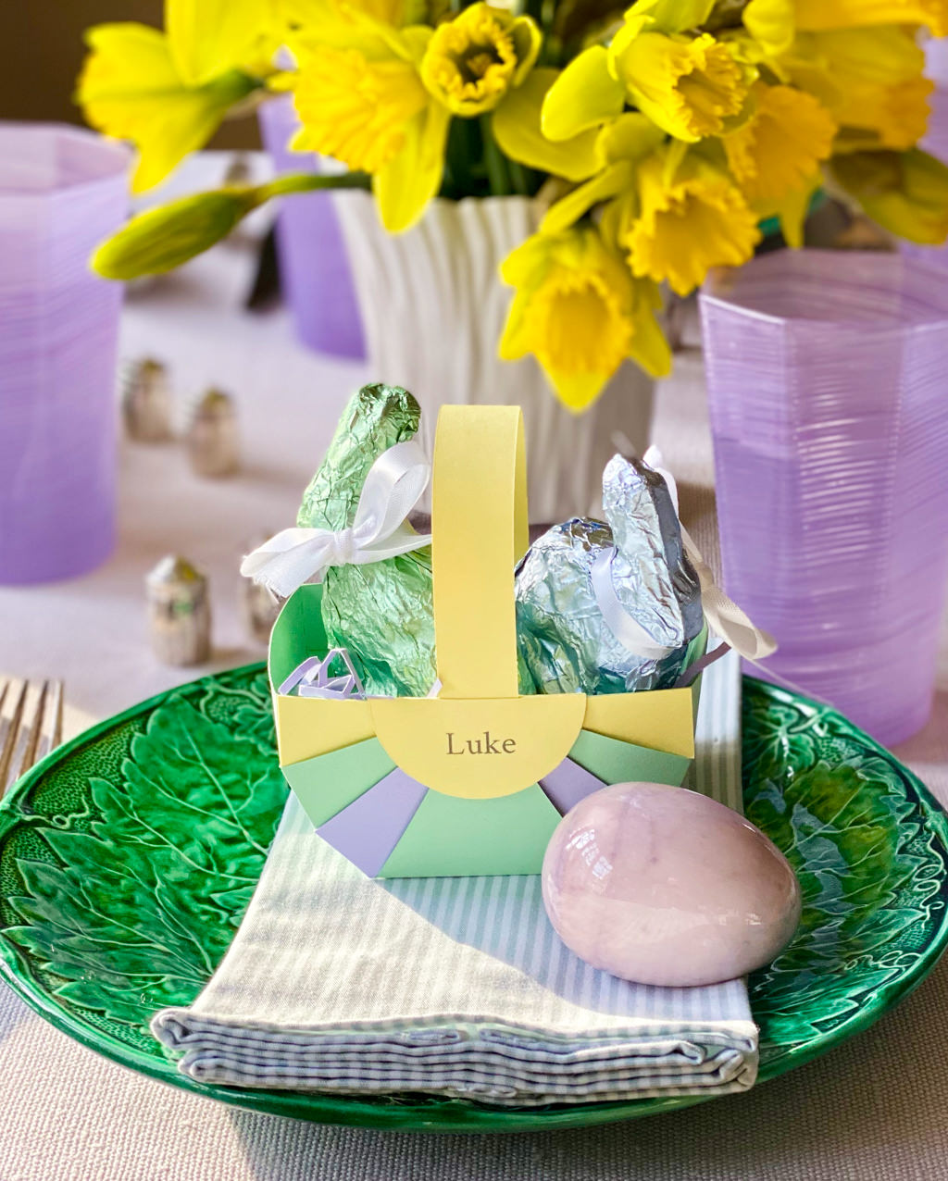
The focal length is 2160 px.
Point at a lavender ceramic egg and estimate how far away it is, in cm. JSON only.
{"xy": [668, 887], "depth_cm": 51.4}
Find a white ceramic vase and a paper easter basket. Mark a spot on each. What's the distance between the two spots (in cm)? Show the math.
White ceramic vase: pixel (462, 337), depth ≈ 81.1 cm
Paper easter basket: pixel (479, 714), depth ≈ 55.0 cm
Gap in the image plane ≈ 12.7 cm
Depth gap = 81.1 - 55.0 = 26.1 cm
Distance = √(gap in the image plane² + depth gap²) = √(12.7² + 26.1²) = 29.0 cm
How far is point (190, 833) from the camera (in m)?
0.610
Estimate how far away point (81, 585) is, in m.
0.849
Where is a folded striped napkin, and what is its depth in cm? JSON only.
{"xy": [454, 984], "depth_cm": 52.8}
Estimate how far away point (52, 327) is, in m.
0.801
